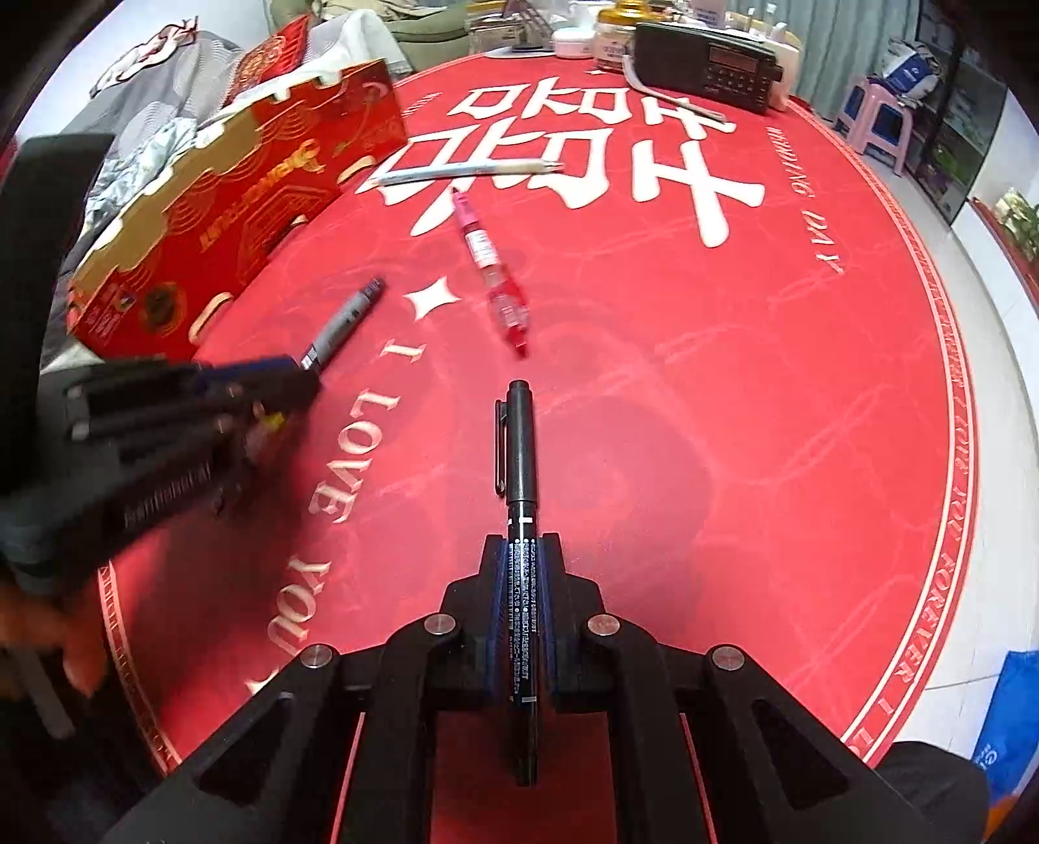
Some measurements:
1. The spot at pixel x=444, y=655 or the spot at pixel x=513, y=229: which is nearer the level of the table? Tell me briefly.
It's the spot at pixel x=513, y=229.
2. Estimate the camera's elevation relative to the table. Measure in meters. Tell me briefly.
The camera is at 0.133 m.
